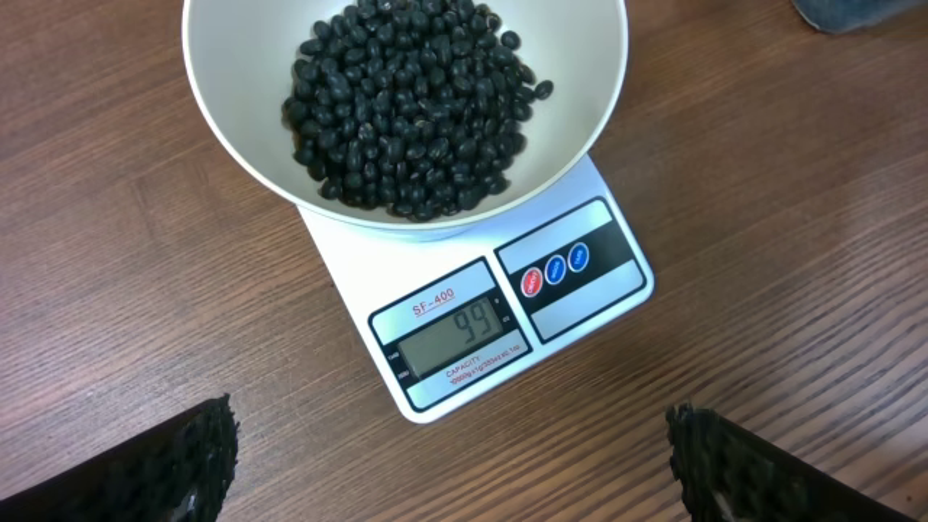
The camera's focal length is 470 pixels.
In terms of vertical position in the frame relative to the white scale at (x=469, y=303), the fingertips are further down.
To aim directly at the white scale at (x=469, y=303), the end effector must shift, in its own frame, down.
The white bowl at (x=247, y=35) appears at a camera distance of 20.6 centimetres.
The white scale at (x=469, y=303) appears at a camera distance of 24.3 centimetres.
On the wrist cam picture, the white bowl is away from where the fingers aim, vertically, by 7.1 centimetres up.
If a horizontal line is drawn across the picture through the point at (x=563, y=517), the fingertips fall above it.
